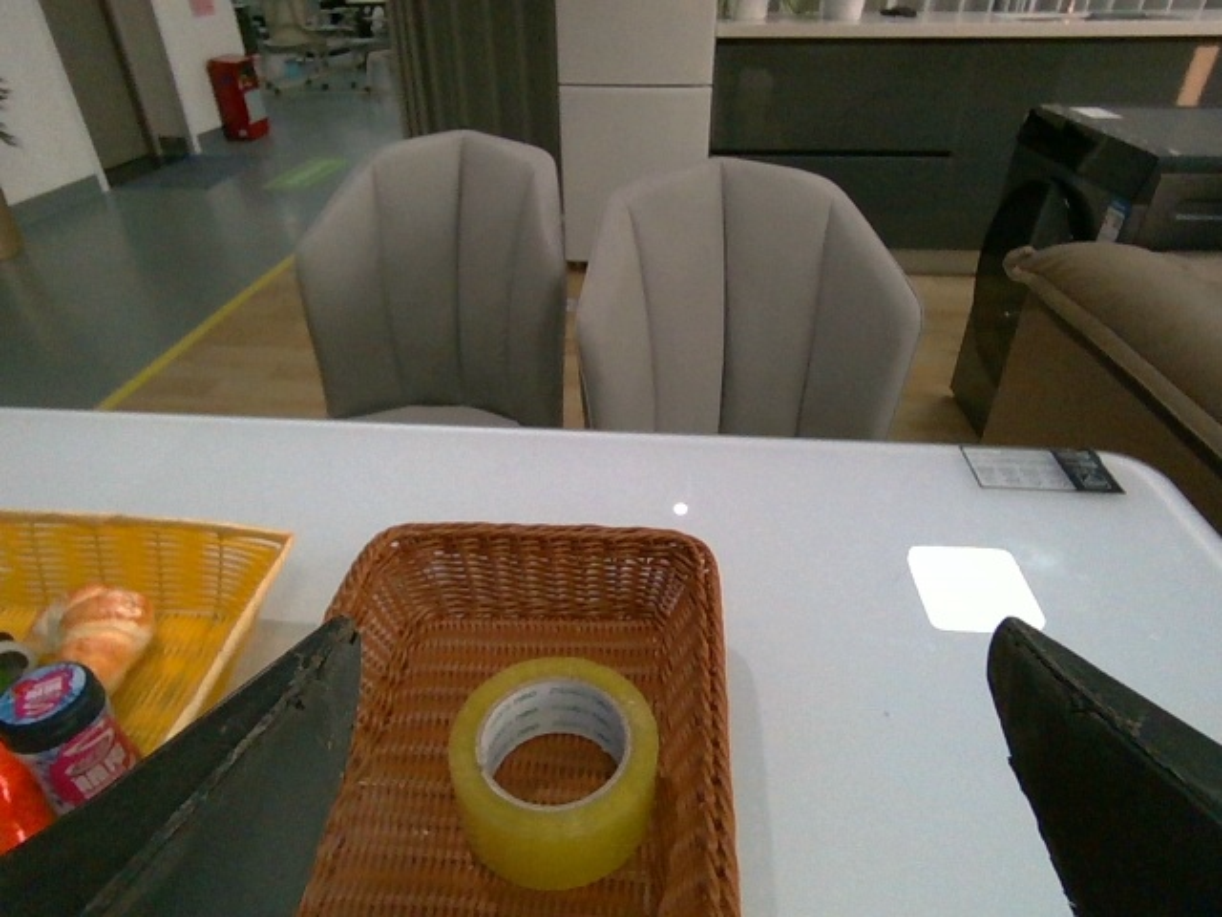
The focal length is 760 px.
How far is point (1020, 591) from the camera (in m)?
0.618
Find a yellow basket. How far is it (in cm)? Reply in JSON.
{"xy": [205, 574], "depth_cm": 56.6}
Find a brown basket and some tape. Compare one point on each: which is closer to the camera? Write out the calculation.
Brown basket: pixel (451, 602), depth ≈ 56.0 cm
Tape: pixel (548, 849), depth ≈ 37.1 cm
Depths: 37.1 < 56.0
Closer to the camera: tape
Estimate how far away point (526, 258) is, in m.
1.125
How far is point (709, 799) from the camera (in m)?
0.374
